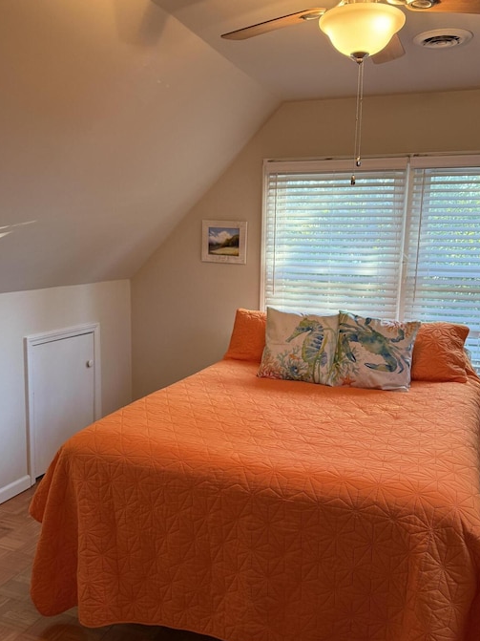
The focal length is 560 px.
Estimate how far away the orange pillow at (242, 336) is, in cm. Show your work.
Edge pixels: (253, 310), (241, 361)
Real span: about 30.8 cm
Span in the image = sqrt((253 - 241)^2 + (361 - 310)^2) = 52 px
Depth = focal length * real span / span in the image = 560 * 30.8 / 52 = 331.7 cm
